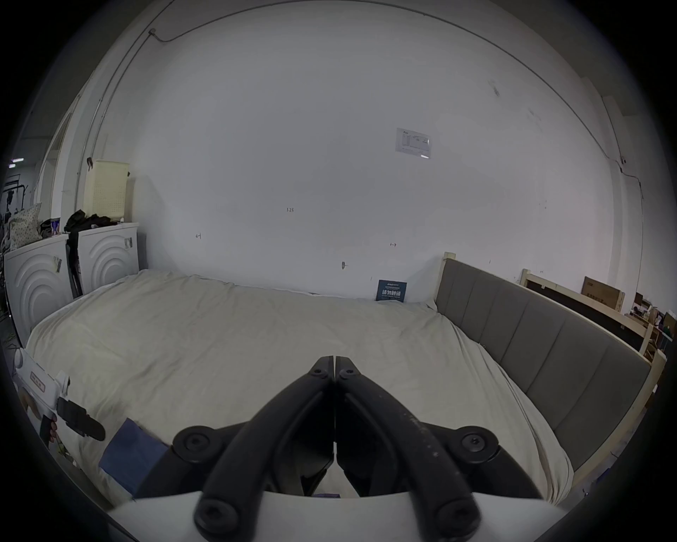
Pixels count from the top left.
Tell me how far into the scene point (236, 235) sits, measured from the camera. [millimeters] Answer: 1122
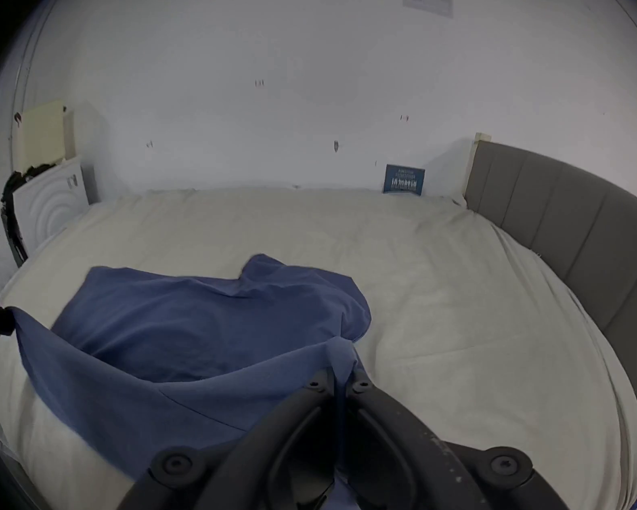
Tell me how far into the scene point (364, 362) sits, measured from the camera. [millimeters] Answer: 254
